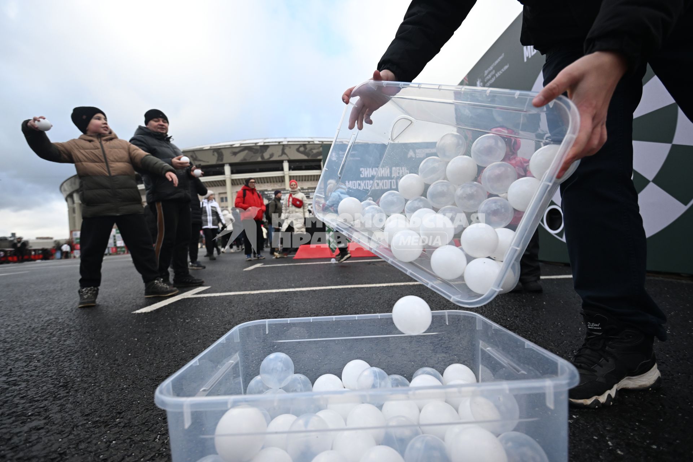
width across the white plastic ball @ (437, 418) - 6.4 cm
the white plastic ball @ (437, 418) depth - 68.8 cm
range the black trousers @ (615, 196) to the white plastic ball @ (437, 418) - 59.6 cm
